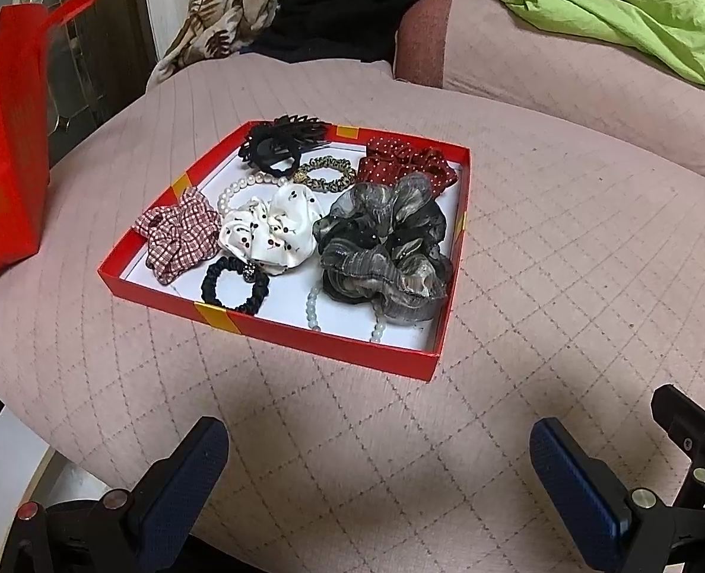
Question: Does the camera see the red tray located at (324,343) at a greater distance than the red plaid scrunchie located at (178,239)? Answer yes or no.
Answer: No.

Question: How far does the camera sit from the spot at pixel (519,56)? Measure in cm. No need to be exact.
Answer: 51 cm.

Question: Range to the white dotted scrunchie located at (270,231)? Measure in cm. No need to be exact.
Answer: 24 cm.

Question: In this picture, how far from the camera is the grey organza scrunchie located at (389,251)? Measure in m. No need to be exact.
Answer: 0.23 m.

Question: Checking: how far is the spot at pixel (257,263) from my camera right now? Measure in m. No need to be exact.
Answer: 0.25 m.

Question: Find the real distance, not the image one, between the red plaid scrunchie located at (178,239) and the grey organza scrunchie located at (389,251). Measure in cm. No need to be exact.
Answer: 16 cm.

